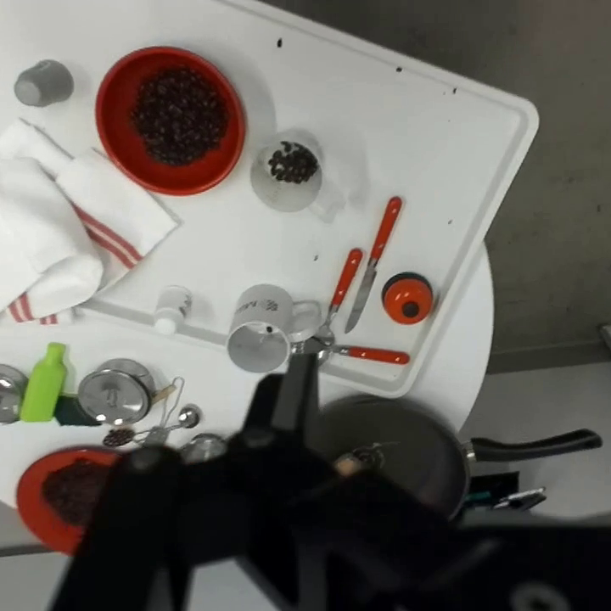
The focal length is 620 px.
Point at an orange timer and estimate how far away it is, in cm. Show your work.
Location: (408, 299)
Endpoints: (381, 298), (434, 298)
Size in the image = 434 - 381 = 53 px
Actual size ≈ 7.0 cm
Depth = focal length * actual size / size in the image = 620 * 7.0 / 53 = 81.9 cm
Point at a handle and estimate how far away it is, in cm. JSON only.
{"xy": [329, 203], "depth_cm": 79.4}
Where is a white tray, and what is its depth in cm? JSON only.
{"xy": [408, 127], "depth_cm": 75.0}
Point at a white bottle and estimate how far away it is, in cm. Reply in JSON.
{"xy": [173, 309], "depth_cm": 81.3}
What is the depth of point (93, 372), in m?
0.880
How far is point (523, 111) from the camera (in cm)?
73.7
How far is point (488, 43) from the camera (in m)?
1.417
